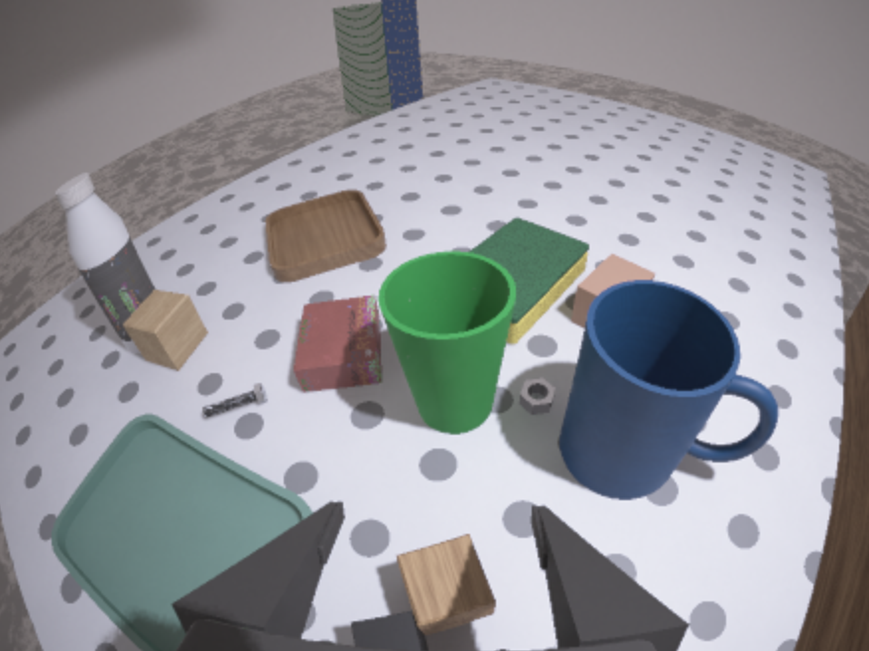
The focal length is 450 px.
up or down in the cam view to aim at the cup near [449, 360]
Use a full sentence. Seen from the hand camera, aiming at the cup near [449, 360] calls for a shift up.
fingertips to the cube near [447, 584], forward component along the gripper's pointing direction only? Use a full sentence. In the pointing direction, the distance still to close between the jaws and the cube near [447, 584] is 12 mm.
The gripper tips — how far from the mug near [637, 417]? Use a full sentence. The distance separating the mug near [637, 417] from the fingertips is 90 mm.
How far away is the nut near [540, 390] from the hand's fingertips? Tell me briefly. The nut near [540, 390] lies roughly 145 mm from the fingertips.
